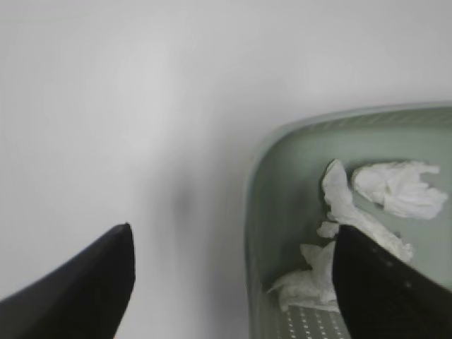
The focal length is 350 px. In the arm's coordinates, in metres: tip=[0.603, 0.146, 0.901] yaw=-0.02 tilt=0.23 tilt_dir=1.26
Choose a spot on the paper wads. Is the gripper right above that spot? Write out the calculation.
Paper wads: at (400, 189)
Spot straight below the gripper: (219, 181)
Gap right in the image: about 0.118 m
Gap up in the image: about -0.001 m
Image right, in the arm's axes = (cos(yaw), sin(yaw)) = (cos(-0.02), sin(-0.02)) = (1.000, -0.020)
Image up, in the arm's axes = (-sin(yaw), cos(yaw)) = (0.020, 1.000)
Move = gap right * image right + gap up * image up = 0.118 * (1.000, -0.020) + (-0.001) * (0.020, 1.000) = (0.118, -0.003) m
Target = tip + move = (0.603, 0.146) + (0.118, -0.003) = (0.721, 0.143) m
Length of the move = sqrt(0.118^2 + (-0.003)^2) = 0.118 m
Lined up (within 0.02 m)? 0.118 >= 0.02, so no
